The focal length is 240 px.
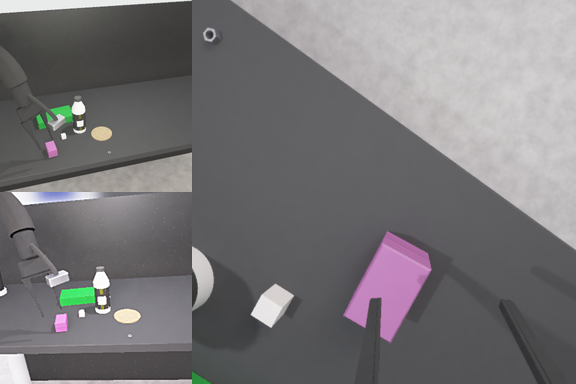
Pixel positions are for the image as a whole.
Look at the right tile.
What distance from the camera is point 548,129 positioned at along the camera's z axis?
1.007m

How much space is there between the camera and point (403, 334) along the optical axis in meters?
0.191

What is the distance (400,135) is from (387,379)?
7.48 inches

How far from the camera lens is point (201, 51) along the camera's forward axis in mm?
193

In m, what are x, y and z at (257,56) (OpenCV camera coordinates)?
(-0.098, -0.106, 0.188)

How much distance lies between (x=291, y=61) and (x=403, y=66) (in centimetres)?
99.4

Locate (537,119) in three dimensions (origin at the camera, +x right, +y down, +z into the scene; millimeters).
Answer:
(652, -309, 1009)

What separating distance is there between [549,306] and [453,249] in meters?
0.079

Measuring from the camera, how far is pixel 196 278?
0.626ft

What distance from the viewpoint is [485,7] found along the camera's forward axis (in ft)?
3.277

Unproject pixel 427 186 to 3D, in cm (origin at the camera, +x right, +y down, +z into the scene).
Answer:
(3.3, -0.4, 18.1)

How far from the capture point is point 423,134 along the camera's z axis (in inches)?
41.98

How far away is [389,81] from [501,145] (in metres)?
0.565

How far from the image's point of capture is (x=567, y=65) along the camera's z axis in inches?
38.59

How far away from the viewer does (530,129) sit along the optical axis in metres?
1.015

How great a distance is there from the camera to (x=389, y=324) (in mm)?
156
